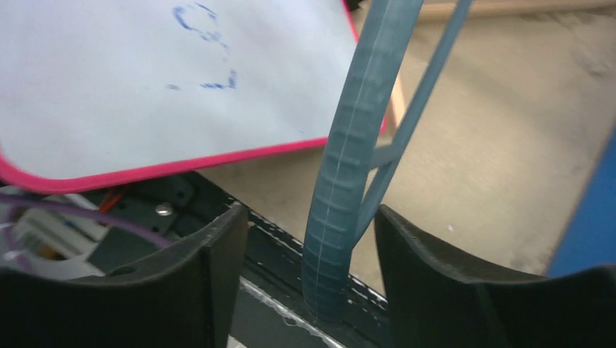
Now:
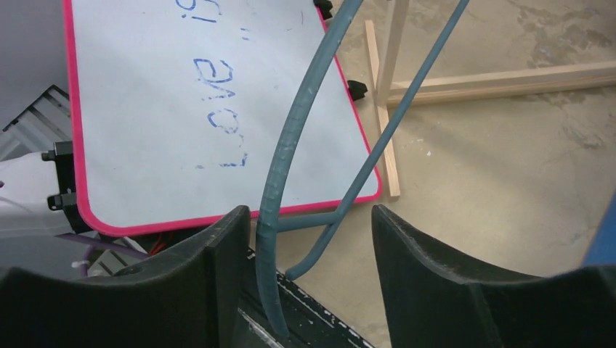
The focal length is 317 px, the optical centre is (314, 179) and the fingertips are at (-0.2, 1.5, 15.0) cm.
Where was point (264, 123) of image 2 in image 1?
[252, 30]
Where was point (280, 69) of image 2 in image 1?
out of view
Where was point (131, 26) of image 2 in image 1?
out of view
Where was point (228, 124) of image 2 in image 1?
[204, 26]
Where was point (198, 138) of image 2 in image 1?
[166, 44]
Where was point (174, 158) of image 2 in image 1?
[133, 72]
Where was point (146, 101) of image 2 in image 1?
out of view
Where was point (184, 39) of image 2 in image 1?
out of view
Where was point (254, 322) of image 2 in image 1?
[247, 281]
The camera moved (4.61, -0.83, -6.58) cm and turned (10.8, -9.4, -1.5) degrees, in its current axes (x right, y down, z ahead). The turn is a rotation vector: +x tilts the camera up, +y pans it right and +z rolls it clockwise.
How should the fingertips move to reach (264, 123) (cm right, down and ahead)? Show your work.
In image 1: (252, 30)
Lens distortion: small
With the camera's turn undone = (252, 30) rotated by (-10.8, 9.4, 1.5) degrees = (310, 99)
Shift in x = 310 - 264 = 46 px
Pixels from centre = 310 - 314 = -4 px
Depth = (focal length * move right - pixels from centre * move ahead) / shift = (317 * 4.61 - (-4) * (-6.58)) / 46 = (1461.37 - 26.32) / 46 = 1435.05 / 46 = 31.2 cm
Right of the camera = (x - centre x) * depth / focal length = (264 - 314) * 31.2 / 317 = -4.9 cm
Down from the camera = (y - centre y) * depth / focal length = (123 - 179) * 31.2 / 317 = -5.5 cm
Offset = (right, down, depth) - fingertips = (-4.9, -5.5, 31.2) - (-0.2, 1.5, 15.0) = (-4.7, -7.0, 16.2) cm
Between the fingers? no
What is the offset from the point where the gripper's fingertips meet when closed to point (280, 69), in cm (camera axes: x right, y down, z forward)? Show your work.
In image 1: out of view, so can't triangulate
Estimated depth ~ 35.9 cm
Right of the camera = (x - centre x) * depth / focal length = (280 - 314) * 35.9 / 317 = -3.9 cm
Down from the camera = (y - centre y) * depth / focal length = (69 - 179) * 35.9 / 317 = -12.5 cm
Offset = (right, down, depth) - fingertips = (-3.9, -12.5, 35.9) - (-0.2, 1.5, 15.0) = (-3.7, -14.0, 20.9) cm
Between the fingers? no
